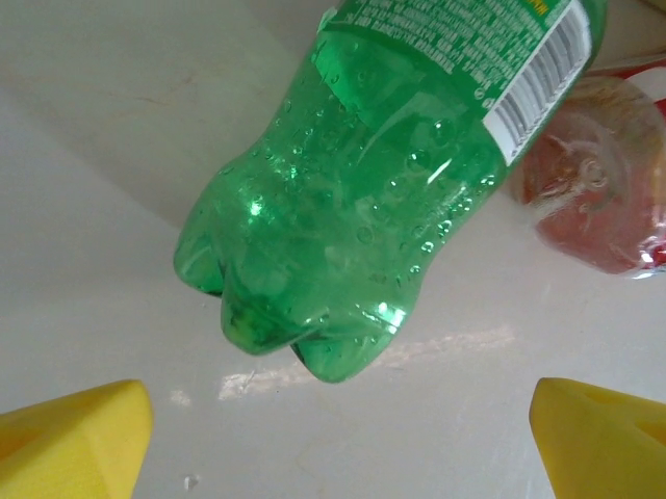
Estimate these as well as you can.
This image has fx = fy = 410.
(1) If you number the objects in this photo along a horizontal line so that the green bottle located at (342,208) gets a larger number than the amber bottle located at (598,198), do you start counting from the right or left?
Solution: right
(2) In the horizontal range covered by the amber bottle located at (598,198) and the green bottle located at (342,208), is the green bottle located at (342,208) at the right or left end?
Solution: left
